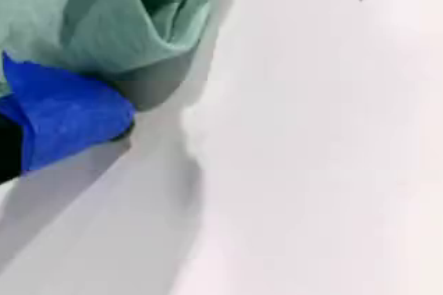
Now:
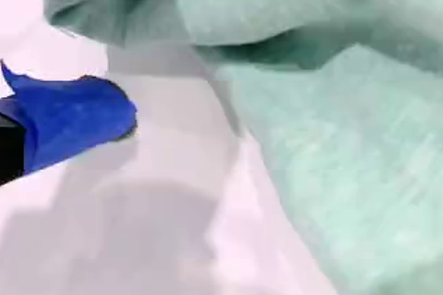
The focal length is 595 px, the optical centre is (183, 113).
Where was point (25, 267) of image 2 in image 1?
out of view
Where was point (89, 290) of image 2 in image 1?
out of view
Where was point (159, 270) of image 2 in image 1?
out of view
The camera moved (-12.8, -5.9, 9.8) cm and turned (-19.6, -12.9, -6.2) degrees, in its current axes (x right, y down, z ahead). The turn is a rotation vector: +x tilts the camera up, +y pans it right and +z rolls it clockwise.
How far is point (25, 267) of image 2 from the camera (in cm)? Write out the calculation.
Same point in image 1: out of view, so can't triangulate
Depth ~ 18.9 cm
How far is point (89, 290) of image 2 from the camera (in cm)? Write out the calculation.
Same point in image 1: out of view, so can't triangulate
Depth ~ 17.2 cm
